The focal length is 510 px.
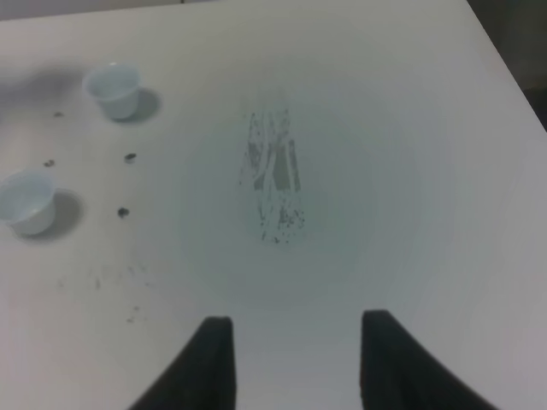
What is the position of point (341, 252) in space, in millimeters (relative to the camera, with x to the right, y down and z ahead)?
(57, 36, 422)

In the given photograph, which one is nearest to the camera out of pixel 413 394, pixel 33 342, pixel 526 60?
pixel 413 394

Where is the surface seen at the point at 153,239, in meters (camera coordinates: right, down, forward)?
(-0.100, 0.026, 0.437)

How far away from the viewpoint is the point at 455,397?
80mm

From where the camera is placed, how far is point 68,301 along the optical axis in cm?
40.3

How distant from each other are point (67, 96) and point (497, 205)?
17.45 inches

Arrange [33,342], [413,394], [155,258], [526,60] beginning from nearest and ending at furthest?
[413,394], [33,342], [155,258], [526,60]

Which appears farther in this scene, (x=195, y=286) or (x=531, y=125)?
(x=531, y=125)

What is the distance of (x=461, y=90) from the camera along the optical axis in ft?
1.783

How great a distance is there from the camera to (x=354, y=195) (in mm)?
460

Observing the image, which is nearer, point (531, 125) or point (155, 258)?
point (155, 258)

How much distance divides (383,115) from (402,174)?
0.081m

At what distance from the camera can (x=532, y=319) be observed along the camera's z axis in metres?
0.381

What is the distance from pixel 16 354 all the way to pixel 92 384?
0.065 metres

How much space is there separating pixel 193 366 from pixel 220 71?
520mm

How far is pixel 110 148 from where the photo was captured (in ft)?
1.661

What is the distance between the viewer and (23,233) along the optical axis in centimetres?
43.4

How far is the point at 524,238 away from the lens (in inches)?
16.75

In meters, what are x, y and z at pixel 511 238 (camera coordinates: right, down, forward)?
(0.196, 0.025, 0.426)

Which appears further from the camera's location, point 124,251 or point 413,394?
point 124,251

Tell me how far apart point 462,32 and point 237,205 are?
0.358 meters

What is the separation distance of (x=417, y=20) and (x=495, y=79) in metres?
0.131

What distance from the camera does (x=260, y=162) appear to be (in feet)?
1.602
